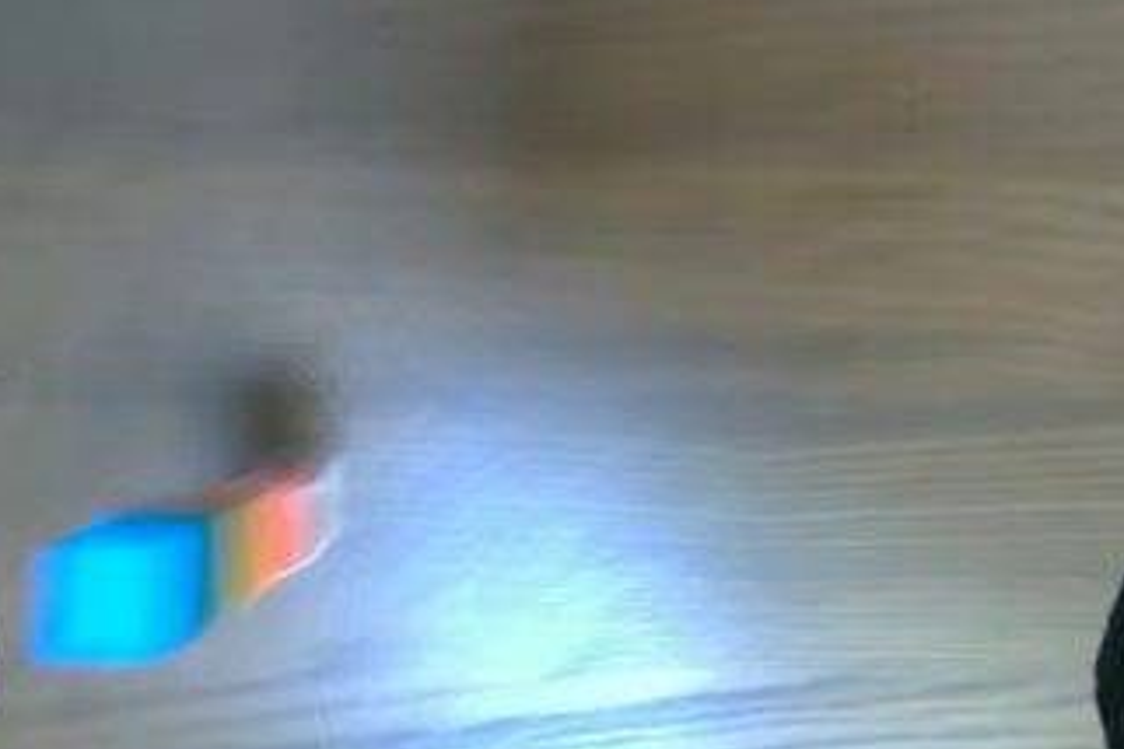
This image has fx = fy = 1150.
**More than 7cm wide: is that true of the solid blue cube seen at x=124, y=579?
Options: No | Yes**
No

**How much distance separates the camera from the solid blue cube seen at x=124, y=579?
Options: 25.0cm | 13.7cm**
25.0cm

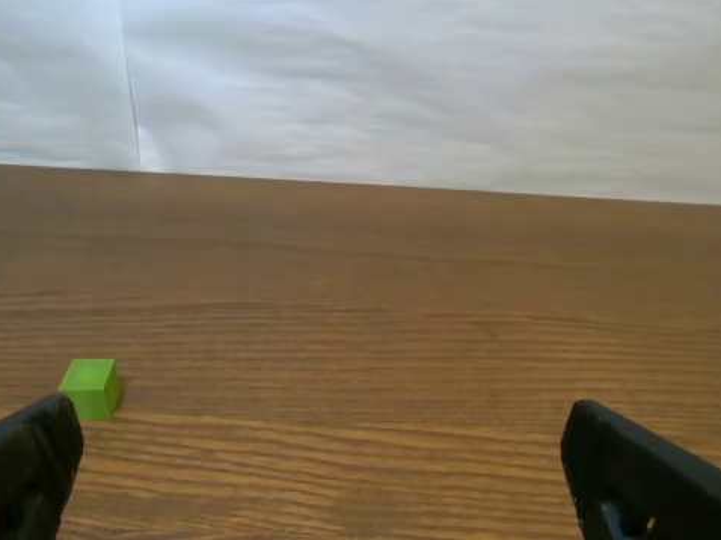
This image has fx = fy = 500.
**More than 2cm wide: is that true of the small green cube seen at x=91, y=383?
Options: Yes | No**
Yes

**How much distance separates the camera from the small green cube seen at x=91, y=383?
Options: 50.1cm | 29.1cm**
29.1cm

